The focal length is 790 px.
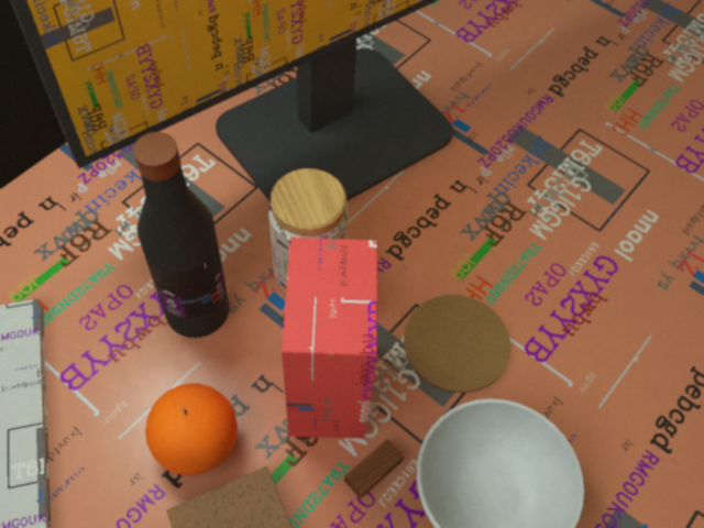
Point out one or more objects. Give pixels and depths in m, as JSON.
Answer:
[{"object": "coaster", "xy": [457, 343], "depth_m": 0.730}, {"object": "monitor", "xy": [223, 54], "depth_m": 0.671}, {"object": "box", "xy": [330, 336], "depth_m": 0.547}, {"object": "bowl", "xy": [498, 470], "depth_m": 0.669}]

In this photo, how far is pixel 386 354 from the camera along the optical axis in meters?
0.726

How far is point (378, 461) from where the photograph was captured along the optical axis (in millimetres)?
658

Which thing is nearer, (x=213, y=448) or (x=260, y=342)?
(x=213, y=448)

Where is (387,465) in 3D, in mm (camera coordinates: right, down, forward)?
(30, 167, 657)

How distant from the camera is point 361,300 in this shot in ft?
1.848

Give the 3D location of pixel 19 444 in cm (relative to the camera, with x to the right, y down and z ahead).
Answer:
(-27.4, 14.9, 65.3)

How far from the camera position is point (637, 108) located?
0.902m

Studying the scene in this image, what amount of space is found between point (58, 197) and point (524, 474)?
524 millimetres

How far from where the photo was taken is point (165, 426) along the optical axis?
615 millimetres

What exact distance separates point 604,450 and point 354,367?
266mm

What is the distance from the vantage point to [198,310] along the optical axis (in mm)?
687

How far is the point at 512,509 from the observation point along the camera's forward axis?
0.652 metres

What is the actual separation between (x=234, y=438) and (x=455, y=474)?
0.187 m

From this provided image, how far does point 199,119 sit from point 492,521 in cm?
51.4

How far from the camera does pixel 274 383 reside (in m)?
0.707

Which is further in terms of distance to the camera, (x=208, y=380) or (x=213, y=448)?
(x=208, y=380)

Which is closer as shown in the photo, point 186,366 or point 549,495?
point 549,495
